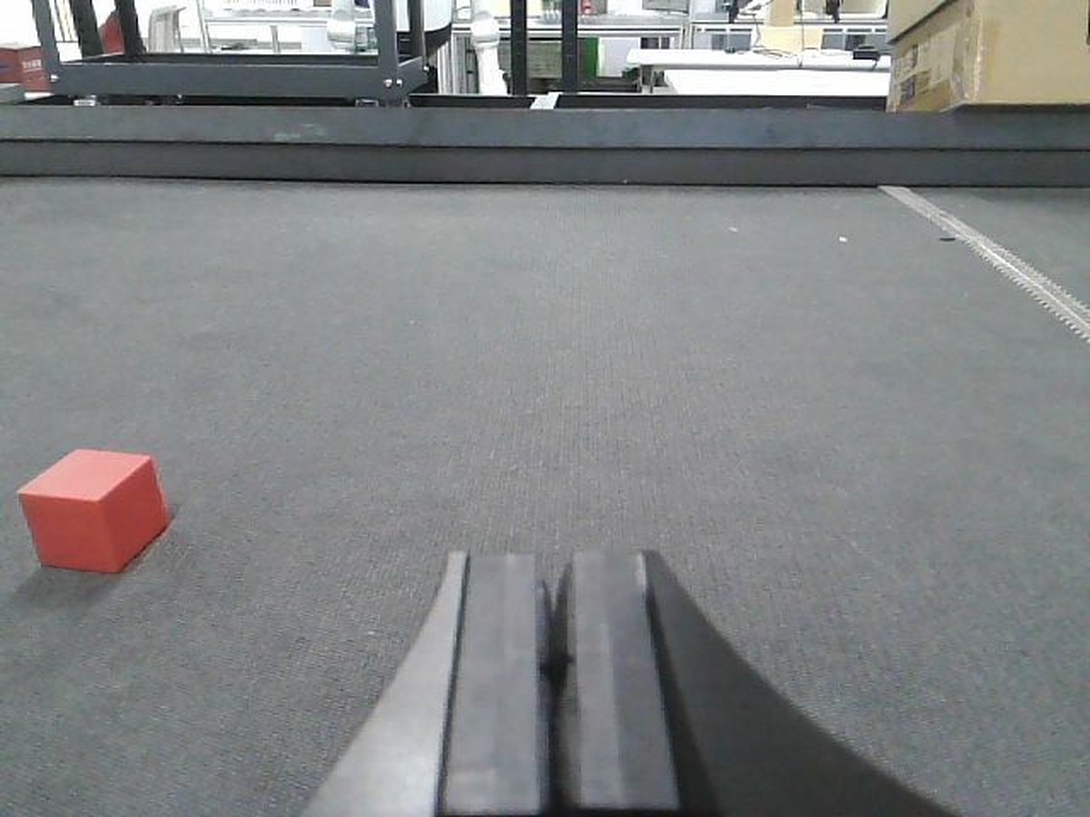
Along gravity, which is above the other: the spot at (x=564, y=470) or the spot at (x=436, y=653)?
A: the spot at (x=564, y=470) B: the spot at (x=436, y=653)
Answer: B: the spot at (x=436, y=653)
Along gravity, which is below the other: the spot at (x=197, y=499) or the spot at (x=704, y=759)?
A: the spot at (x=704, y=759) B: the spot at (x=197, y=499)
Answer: B: the spot at (x=197, y=499)
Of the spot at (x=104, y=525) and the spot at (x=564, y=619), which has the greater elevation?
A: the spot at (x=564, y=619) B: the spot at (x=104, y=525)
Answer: A: the spot at (x=564, y=619)
